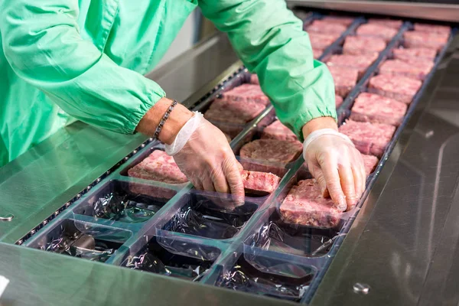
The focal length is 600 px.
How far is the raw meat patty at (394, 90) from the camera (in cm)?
256.6
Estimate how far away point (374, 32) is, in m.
3.25
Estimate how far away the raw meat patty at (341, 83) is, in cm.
263.5
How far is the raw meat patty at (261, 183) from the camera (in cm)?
184.4
